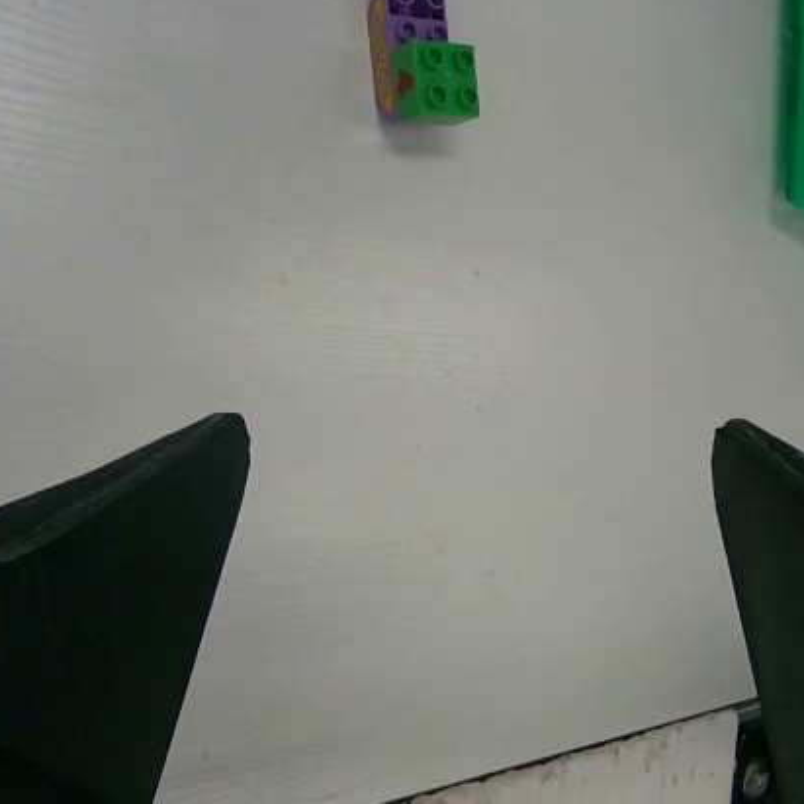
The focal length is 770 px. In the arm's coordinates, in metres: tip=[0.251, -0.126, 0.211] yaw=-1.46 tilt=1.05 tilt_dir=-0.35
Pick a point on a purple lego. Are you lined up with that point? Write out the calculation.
Purple lego: pixel (407, 10)
Where the gripper would land, going straight down: (190, 390)
Offset right in the picture ≈ 0.085 m
Offset up in the picture ≈ 0.167 m
Picture right, in the arm's axes = (cos(yaw), sin(yaw)) = (cos(-1.46), sin(-1.46)) = (0.111, -0.994)
Picture up, in the arm's axes = (-sin(yaw), cos(yaw)) = (0.994, 0.111)
Move = offset right × picture right + offset up × picture up = 0.085 × (0.111, -0.994) + 0.167 × (0.994, 0.111) = (0.175, -0.066) m
Target = tip + move = (0.251, -0.126) + (0.175, -0.066) = (0.426, -0.192) m
Distance to move = √(0.175² + (-0.066)²) = 0.187 m
Lined up (within 0.02 m)? 0.187 ≥ 0.02, so no
